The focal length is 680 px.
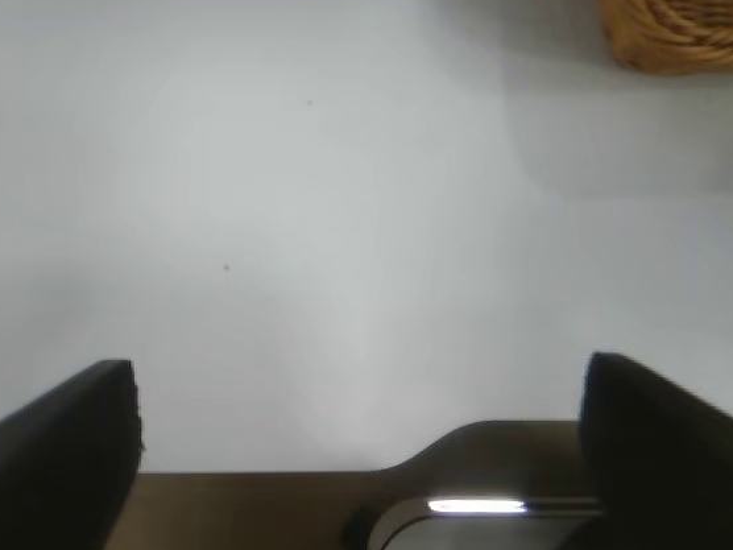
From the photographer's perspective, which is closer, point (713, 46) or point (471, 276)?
point (713, 46)

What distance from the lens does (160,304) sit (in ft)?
1.035

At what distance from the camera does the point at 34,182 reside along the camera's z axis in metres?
0.322

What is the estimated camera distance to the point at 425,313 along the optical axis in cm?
32.1

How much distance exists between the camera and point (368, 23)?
348 millimetres

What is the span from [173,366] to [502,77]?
0.215 metres

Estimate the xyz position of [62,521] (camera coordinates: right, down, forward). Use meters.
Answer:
(-0.039, 0.032, 0.089)

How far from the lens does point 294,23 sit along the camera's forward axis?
1.134 ft

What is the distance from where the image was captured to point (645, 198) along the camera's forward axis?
0.337m

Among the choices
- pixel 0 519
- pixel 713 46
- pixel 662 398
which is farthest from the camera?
pixel 713 46

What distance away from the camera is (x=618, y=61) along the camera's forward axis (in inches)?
13.08

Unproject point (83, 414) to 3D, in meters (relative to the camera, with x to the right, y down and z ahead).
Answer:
(-0.040, 0.020, 0.098)

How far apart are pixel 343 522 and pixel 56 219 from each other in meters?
0.192

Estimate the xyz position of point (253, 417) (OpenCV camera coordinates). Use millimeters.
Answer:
(-51, 65, 311)

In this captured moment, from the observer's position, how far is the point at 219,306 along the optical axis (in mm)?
316

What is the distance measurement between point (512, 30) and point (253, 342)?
206mm

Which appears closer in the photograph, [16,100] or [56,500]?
[56,500]

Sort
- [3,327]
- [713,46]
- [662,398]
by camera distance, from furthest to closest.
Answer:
[3,327] → [713,46] → [662,398]

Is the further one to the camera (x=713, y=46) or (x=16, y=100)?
(x=16, y=100)

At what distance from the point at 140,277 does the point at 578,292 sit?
0.207 meters

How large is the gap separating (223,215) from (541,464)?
0.618ft

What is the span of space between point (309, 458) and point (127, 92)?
0.642 feet

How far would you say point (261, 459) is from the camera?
12.22 inches
